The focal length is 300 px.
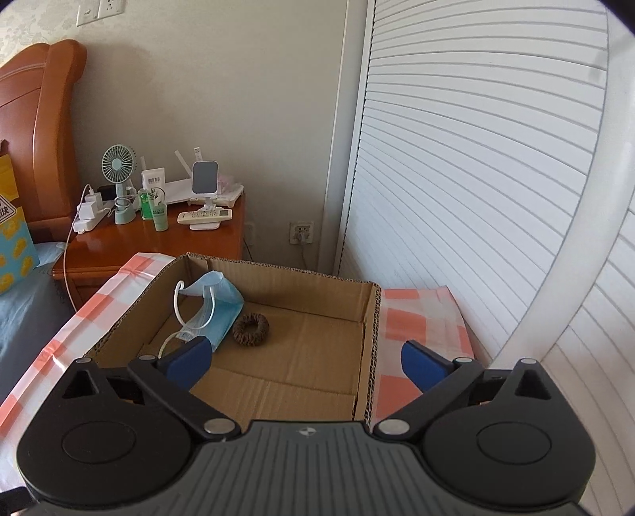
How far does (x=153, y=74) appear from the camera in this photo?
62.2 centimetres

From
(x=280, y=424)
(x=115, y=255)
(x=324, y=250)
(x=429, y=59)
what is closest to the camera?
(x=280, y=424)

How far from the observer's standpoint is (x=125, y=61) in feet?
1.862

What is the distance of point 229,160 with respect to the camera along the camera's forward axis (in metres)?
0.843

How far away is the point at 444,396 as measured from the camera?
2.85 inches

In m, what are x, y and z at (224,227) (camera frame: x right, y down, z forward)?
(-0.202, -0.106, 0.679)

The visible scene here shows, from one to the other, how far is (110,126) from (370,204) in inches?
32.27

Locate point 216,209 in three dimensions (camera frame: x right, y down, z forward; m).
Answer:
(-0.236, -0.158, 0.716)

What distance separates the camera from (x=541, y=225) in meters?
0.255

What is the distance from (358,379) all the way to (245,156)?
765 mm

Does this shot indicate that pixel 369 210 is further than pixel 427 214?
Yes

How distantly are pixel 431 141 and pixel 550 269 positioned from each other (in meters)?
0.337

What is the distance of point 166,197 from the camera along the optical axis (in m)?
0.730

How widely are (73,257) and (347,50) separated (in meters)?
0.914

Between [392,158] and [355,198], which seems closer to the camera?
[392,158]

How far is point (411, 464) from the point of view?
0.157 ft

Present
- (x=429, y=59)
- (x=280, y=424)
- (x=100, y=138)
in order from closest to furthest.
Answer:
1. (x=280, y=424)
2. (x=429, y=59)
3. (x=100, y=138)

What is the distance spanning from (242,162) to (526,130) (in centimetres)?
78.0

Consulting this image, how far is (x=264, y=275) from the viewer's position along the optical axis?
1.156 feet

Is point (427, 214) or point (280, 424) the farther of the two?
point (427, 214)

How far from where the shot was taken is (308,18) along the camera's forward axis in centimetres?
61.6

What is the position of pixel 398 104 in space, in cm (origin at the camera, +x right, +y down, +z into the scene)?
(19.6, -36.8, 55.7)

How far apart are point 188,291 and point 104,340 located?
0.343 feet
